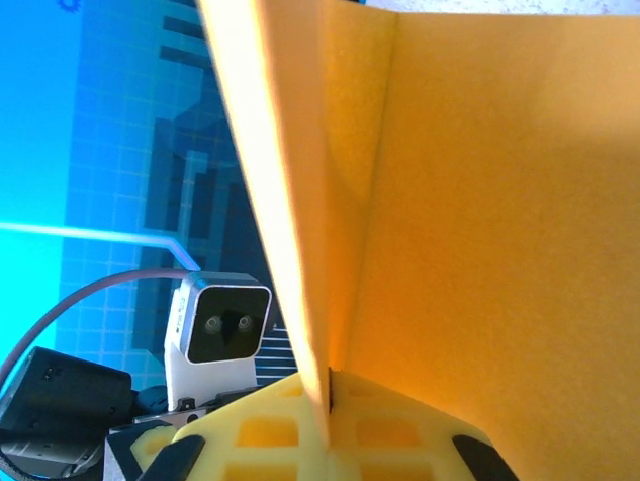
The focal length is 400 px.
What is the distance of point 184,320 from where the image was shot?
19.7 cm

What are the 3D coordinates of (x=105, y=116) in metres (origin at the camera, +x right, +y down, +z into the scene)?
(-0.319, -0.184, 0.588)

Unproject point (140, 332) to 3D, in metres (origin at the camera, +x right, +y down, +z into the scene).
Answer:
(-0.296, 0.151, 0.646)

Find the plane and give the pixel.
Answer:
(462, 201)

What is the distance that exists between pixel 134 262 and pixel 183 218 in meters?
0.103

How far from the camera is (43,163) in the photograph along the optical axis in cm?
56.9

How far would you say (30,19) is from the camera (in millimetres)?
547

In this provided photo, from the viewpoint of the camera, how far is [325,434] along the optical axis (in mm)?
62

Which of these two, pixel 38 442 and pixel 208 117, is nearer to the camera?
pixel 38 442

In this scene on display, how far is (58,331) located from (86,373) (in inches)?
17.77

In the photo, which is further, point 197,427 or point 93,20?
point 93,20

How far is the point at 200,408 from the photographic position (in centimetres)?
20.3

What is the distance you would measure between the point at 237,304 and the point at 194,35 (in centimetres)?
56.0

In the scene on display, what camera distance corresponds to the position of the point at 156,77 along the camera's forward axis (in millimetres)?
604

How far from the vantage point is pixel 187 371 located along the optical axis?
208 millimetres

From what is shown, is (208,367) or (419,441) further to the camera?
(208,367)

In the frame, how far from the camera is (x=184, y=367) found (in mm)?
208

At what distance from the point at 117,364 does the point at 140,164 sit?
12.72 inches
